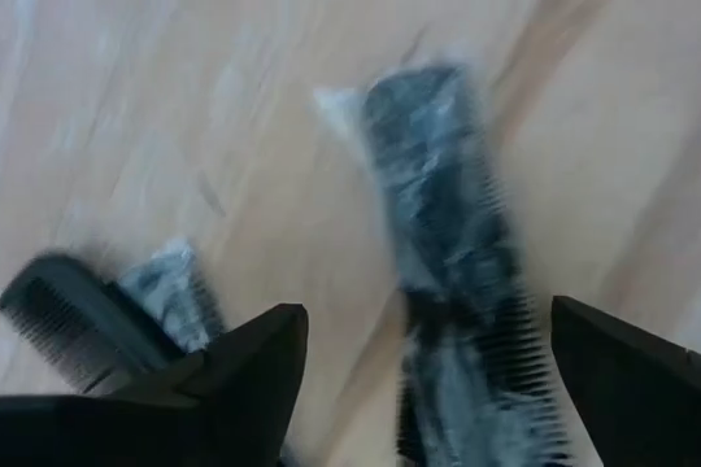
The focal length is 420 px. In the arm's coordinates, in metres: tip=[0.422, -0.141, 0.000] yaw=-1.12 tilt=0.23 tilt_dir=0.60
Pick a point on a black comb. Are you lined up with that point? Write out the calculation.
Black comb: pixel (83, 324)
Spot straight below the gripper: (427, 310)
Offset right in the image ~ -0.095 m
Offset up in the image ~ -0.006 m
Image right, in the arm's axes = (cos(yaw), sin(yaw)) = (cos(-1.12), sin(-1.12)) = (0.436, -0.900)
Image up, in the arm's axes = (-sin(yaw), cos(yaw)) = (0.900, 0.436)
Move = offset right * image right + offset up * image up = -0.095 * (0.436, -0.900) + (-0.006) * (0.900, 0.436) = (-0.047, 0.083) m
Goal = tip + move = (0.422, -0.141) + (-0.047, 0.083) = (0.375, -0.058) m
Length of the move = sqrt((-0.047)**2 + 0.083**2) = 0.095 m
Lined up (within 0.02 m)? 0.095 >= 0.02, so no
